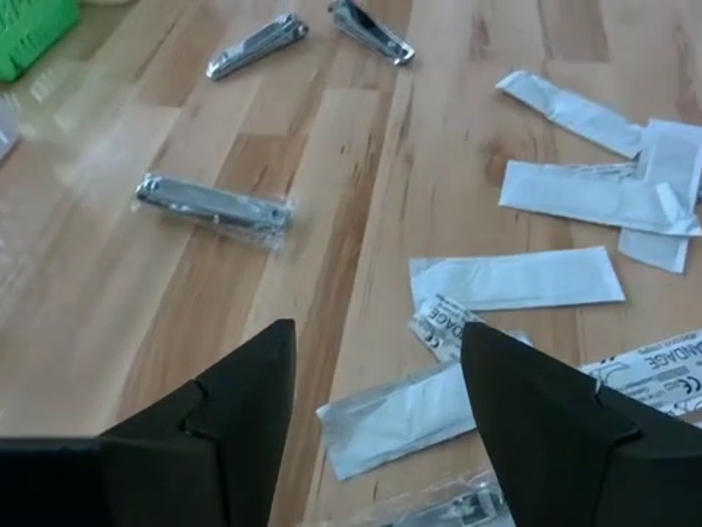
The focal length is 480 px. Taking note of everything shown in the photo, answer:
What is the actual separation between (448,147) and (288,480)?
19.0cm

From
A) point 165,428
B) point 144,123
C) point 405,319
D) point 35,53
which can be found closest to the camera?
point 165,428

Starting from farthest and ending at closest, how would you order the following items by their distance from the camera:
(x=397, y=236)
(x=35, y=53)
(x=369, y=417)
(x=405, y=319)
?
1. (x=35, y=53)
2. (x=397, y=236)
3. (x=405, y=319)
4. (x=369, y=417)

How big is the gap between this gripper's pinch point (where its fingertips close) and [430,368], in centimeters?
8.9

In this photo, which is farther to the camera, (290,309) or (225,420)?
(290,309)

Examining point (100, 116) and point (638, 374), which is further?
point (100, 116)

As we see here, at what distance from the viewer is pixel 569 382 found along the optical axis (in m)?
0.07

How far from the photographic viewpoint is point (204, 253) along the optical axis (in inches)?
9.18

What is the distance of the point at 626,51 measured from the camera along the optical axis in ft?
1.01

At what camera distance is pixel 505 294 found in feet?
0.69

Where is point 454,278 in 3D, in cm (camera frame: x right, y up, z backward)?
(4.7, -0.7, -21.8)

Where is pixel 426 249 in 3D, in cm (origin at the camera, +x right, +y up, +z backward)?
(3.6, 0.7, -22.9)

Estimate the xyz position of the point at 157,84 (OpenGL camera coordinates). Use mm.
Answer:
(-131, 121, -316)

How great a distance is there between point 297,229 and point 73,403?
126mm

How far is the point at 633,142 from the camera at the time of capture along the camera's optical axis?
0.853 ft

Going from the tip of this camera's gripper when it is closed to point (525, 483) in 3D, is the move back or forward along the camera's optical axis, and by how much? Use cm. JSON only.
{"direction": "back", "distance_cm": 3.1}

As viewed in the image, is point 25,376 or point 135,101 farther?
point 135,101

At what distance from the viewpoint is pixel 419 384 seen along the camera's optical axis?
188 millimetres

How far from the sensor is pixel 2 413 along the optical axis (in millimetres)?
192

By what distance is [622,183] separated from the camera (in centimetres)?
23.7

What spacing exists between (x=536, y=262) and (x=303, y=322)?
11.0cm

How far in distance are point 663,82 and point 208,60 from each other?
292 mm

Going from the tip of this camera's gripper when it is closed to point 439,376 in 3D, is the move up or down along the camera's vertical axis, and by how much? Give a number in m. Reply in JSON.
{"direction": "down", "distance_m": 0.025}

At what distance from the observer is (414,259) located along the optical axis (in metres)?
0.22

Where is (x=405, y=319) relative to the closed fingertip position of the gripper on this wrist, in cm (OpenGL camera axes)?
(1.7, -0.5, -9.9)

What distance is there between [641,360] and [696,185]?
0.339ft

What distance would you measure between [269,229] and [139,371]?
0.290 ft
